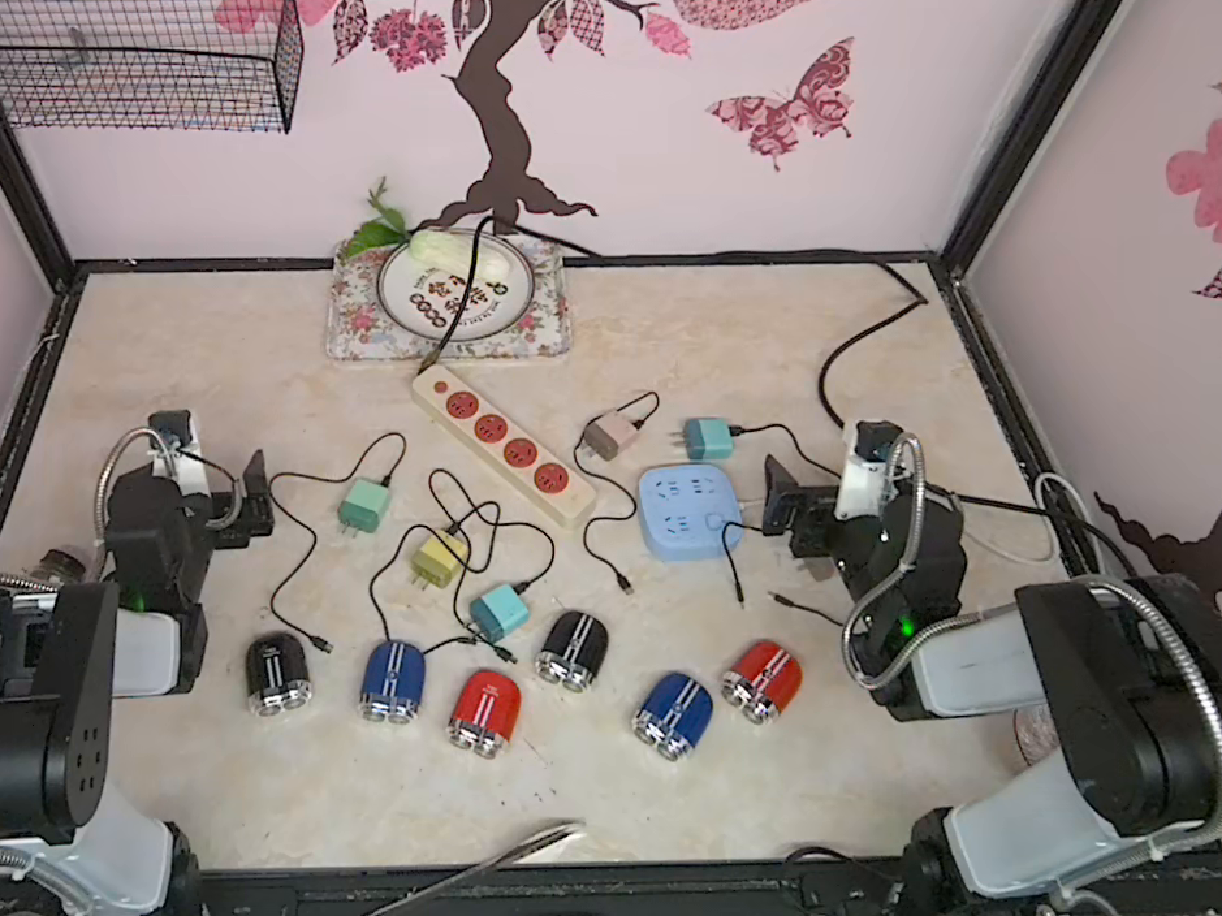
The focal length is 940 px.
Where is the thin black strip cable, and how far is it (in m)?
(571, 255), 1.252 m
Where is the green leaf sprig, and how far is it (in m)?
(389, 230), 1.211 m
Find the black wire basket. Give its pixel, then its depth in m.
(68, 29), 0.956 m
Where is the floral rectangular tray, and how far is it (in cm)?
(358, 327), 115.9 cm
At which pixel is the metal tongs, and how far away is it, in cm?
(518, 850), 78.9 cm
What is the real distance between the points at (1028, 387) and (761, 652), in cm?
54.5
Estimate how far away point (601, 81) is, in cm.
108.5
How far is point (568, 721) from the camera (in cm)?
86.3
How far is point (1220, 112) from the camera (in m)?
0.847
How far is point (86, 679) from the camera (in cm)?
49.1
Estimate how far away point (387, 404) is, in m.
1.089
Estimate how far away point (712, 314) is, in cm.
119.1
